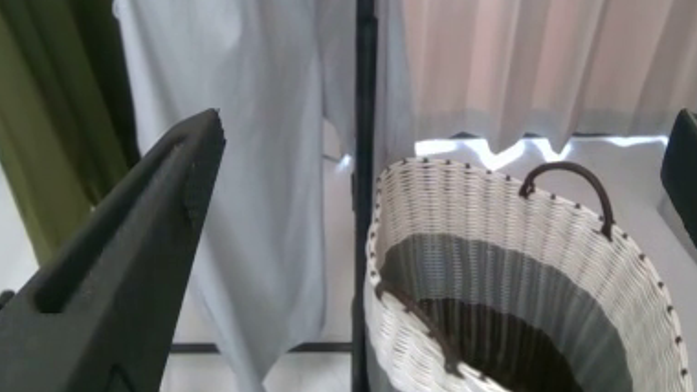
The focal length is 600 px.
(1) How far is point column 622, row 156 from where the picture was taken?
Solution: approximately 1693 millimetres
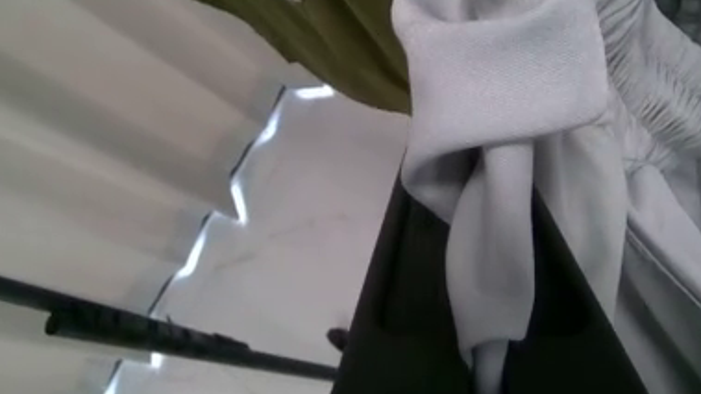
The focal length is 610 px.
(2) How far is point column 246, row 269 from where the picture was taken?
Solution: approximately 1542 millimetres
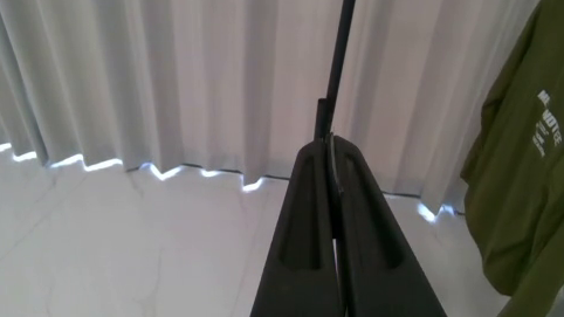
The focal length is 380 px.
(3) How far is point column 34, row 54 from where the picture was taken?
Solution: approximately 1484 millimetres
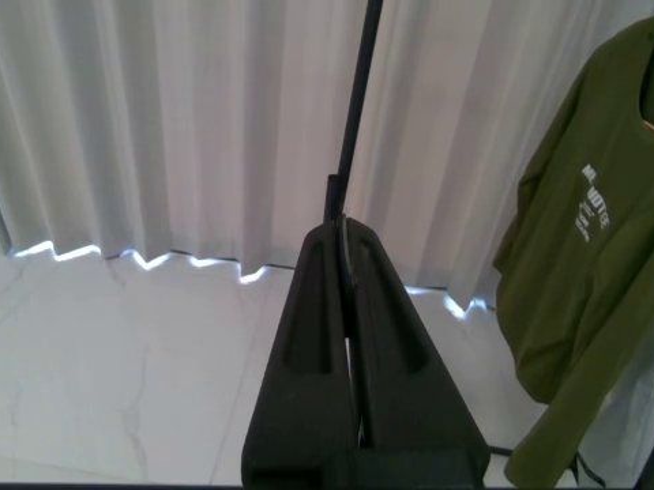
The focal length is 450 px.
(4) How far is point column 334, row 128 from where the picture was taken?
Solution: approximately 1436 millimetres
